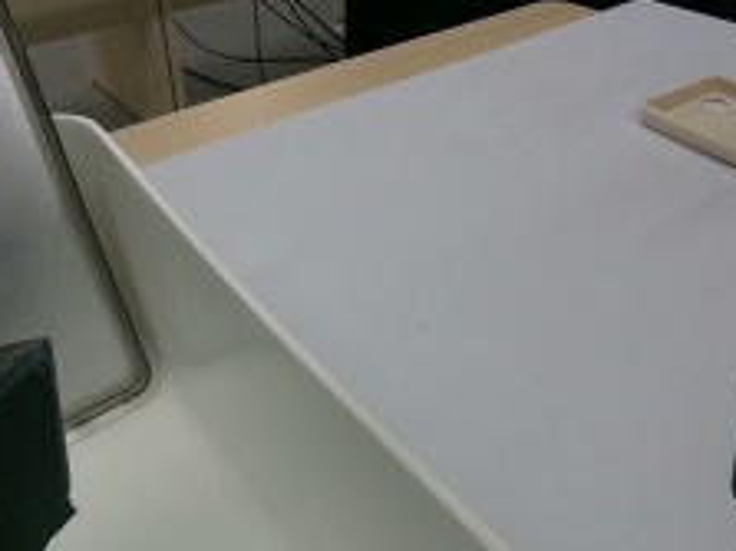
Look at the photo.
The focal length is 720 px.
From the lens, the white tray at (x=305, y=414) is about 0.165 m away.
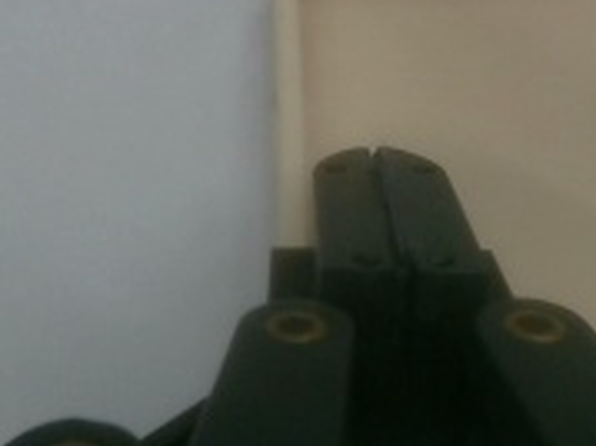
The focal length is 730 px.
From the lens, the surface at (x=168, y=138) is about 0.129 m away.
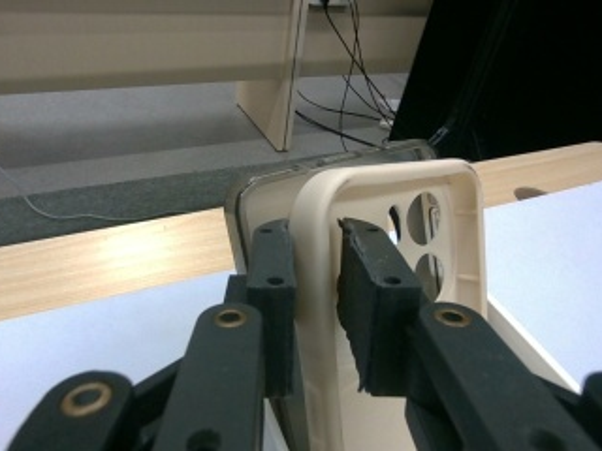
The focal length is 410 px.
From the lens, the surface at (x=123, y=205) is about 1.415 m away.
